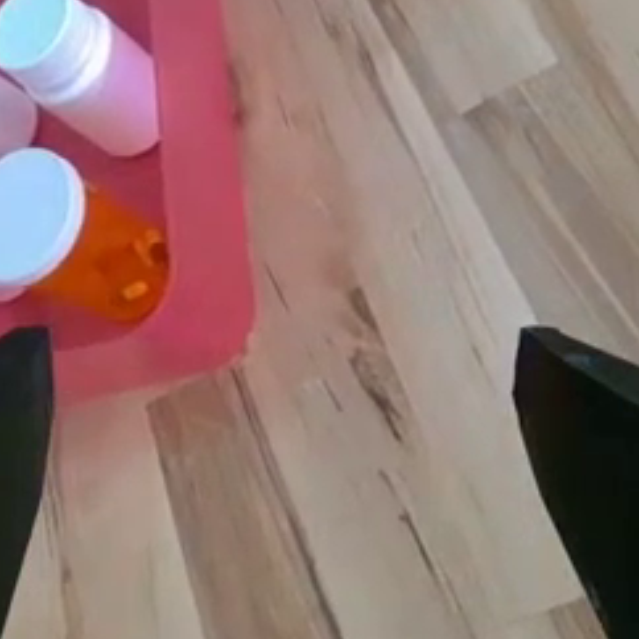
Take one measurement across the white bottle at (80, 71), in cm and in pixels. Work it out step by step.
Actual size ≈ 3.9 cm
Opposite edges: (47, 110), (119, 29)
Size in pixels = √((119 - 47)² + (110 - 29)²) = 108 px
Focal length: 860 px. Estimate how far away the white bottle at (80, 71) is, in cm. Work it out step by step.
Distance = focal length · actual size / size in pixels = 860 · 3.9 / 108 = 31.1 cm
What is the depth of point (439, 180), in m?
0.279
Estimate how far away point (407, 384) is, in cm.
26.1
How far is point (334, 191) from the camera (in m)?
0.298
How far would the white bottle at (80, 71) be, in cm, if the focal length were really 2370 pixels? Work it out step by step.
Distance = focal length · actual size / size in pixels = 2370 · 3.9 / 108 = 85.6 cm
